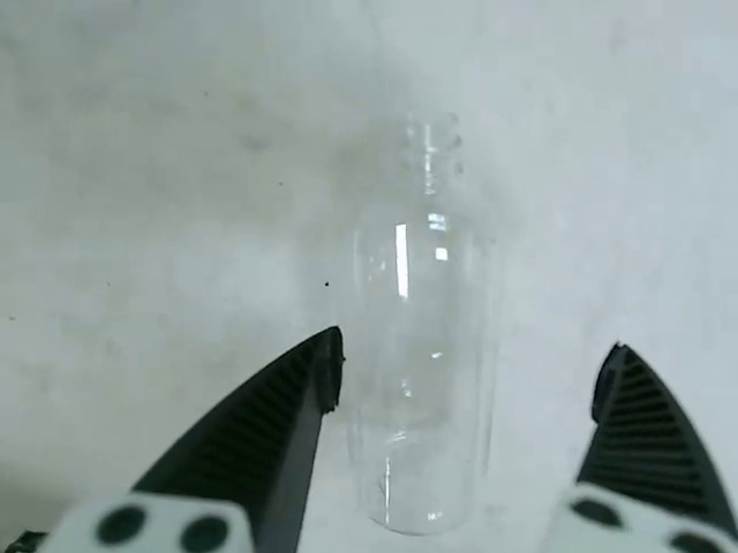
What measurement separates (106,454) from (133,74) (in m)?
0.135

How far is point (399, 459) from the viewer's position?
188mm

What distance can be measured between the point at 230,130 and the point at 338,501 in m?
0.139

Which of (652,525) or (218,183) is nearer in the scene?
(652,525)

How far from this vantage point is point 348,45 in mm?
135

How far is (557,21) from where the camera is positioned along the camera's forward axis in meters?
0.130

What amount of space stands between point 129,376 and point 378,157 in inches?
4.46

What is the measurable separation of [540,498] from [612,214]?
0.110 m

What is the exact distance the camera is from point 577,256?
0.509ft

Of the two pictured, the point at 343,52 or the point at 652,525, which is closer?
the point at 652,525

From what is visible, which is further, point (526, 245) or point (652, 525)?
point (526, 245)

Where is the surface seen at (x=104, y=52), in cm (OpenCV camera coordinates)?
(-7.3, -5.9, 13.8)

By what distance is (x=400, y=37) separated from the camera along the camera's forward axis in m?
0.133

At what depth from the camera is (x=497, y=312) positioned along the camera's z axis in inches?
6.45

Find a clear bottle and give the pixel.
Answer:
(426, 334)

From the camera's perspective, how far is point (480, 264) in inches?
6.20

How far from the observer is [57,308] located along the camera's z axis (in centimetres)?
16.9

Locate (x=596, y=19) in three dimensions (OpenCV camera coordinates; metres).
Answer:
(0.054, -0.064, 0.130)
